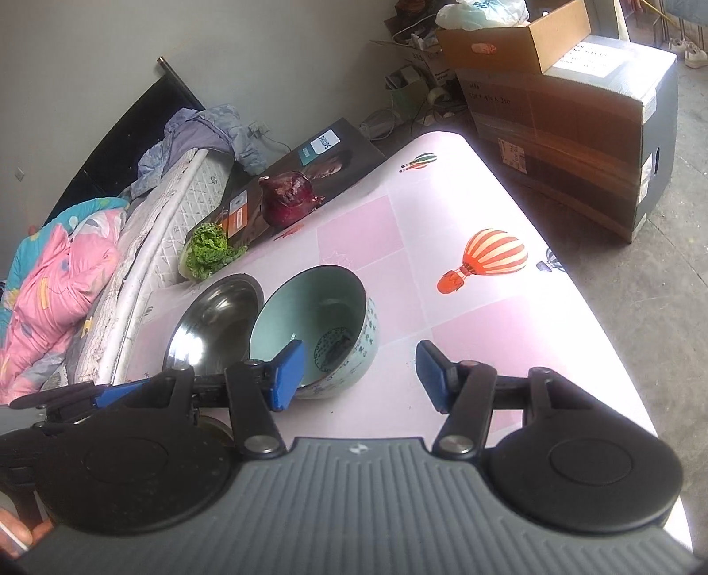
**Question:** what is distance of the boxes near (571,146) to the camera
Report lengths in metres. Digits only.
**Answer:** 0.623

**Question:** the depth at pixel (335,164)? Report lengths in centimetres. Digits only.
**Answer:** 63.3

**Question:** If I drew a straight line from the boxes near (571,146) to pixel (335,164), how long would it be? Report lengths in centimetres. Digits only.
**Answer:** 55.3

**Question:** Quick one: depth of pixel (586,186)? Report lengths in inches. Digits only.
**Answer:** 26.3

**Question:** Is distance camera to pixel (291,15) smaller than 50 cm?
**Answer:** No.

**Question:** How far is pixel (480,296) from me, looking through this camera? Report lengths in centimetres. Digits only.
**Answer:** 25.4

